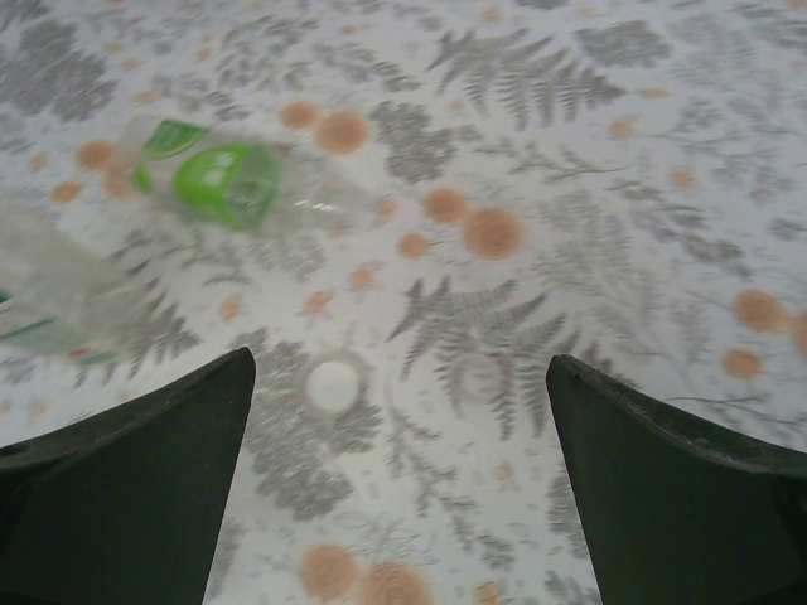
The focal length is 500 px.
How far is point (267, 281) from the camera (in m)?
0.352
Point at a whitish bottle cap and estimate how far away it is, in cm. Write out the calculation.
Position in the image: (333, 385)
Edges: (306, 409), (358, 356)
Size in pixels = sqrt((358 - 306)**2 + (409 - 356)**2) = 74 px
Physical size ~ 4.7 cm
Distance = focal length * physical size / size in pixels = 500 * 4.7 / 74 = 31.8 cm
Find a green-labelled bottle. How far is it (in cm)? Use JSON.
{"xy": [240, 185], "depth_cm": 32.4}
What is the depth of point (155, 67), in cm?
43.7
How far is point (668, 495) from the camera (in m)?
0.081
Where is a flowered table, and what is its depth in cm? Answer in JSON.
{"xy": [605, 151], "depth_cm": 36.5}
